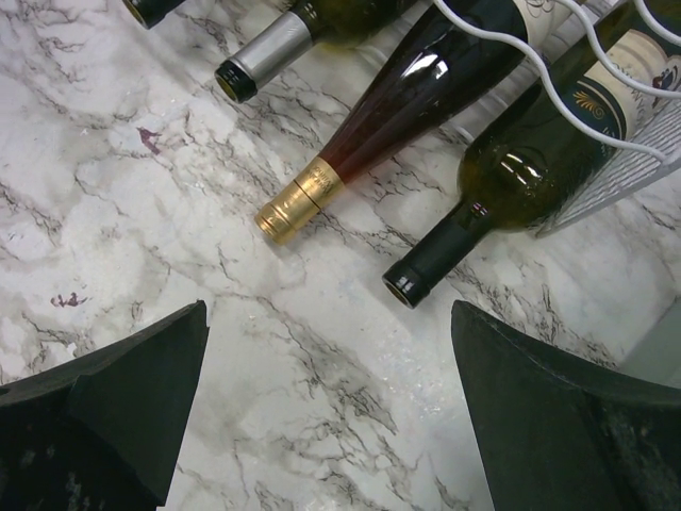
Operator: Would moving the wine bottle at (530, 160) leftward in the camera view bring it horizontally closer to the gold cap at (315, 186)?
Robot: yes
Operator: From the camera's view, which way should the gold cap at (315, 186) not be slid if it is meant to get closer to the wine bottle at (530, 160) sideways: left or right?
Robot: left
